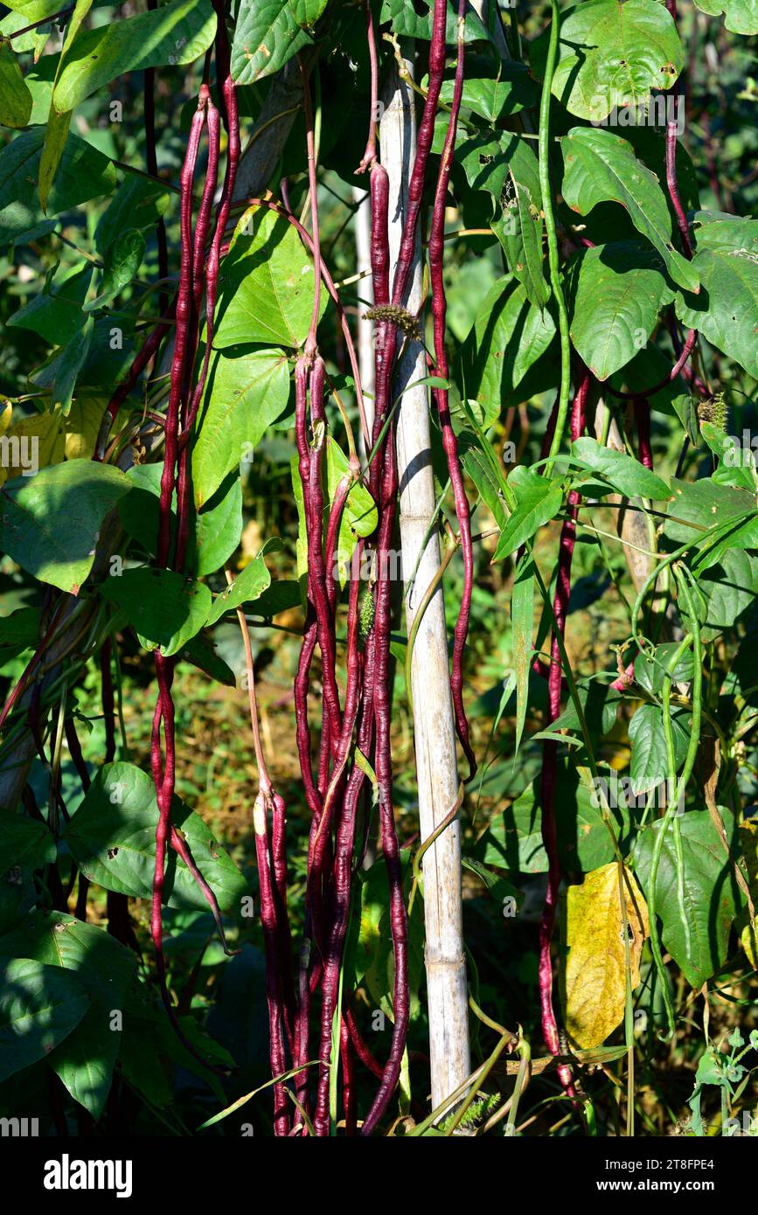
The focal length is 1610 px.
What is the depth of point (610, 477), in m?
0.954
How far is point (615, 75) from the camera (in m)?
0.973
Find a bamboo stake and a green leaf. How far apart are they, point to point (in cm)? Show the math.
Bamboo stake: pixel (424, 653), depth ≈ 99.9 cm
Green leaf: pixel (523, 638), depth ≈ 95.8 cm
Offset across the image ≈ 5.8 cm
Depth offset = 99.9 − 95.8 = 4.1 cm
Total distance = √(offset across the image² + depth offset²) = √(5.8² + 4.1²) = 7.1 cm
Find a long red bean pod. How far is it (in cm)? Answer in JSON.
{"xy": [552, 757], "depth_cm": 109.7}
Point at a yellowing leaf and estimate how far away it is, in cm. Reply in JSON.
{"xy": [601, 954], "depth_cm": 109.4}
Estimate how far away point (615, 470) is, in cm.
95.7
